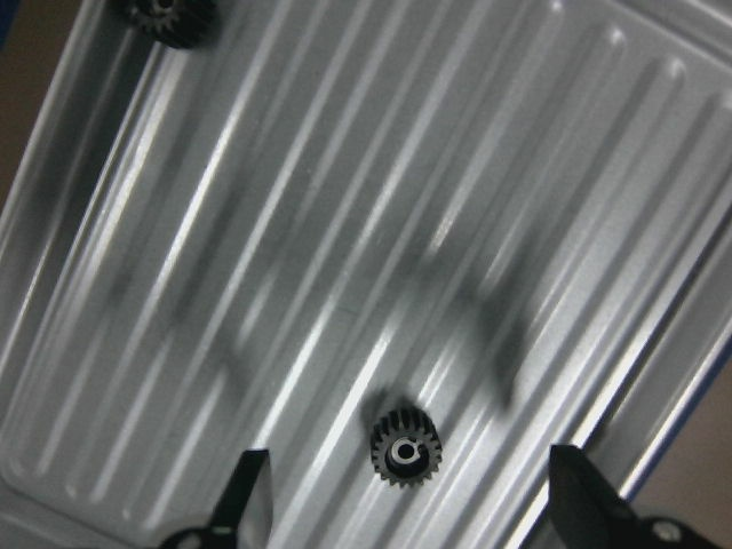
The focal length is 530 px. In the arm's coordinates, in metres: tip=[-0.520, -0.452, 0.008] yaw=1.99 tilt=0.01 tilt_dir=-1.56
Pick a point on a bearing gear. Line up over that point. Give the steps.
Bearing gear: pixel (405, 440)
Going straight down, the gripper lands at: (406, 461)
Offset right in the image ~ 0.000 m
Offset up in the image ~ 0.007 m
Image right, in the arm's axes = (cos(yaw), sin(yaw)) = (cos(1.99), sin(1.99)) = (-0.407, 0.913)
Image up, in the arm's axes = (-sin(yaw), cos(yaw)) = (-0.913, -0.407)
Move = offset right * image right + offset up * image up = 0.000 * (-0.407, 0.913) + 0.007 * (-0.913, -0.407) = (-0.006, -0.003) m
New position = tip + move = (-0.520, -0.452) + (-0.006, -0.003) = (-0.526, -0.455) m
Distance to move = sqrt((-0.006)**2 + (-0.003)**2) = 0.007 m
Lined up before the move (within 0.02 m)? 0.007 < 0.02, so yes
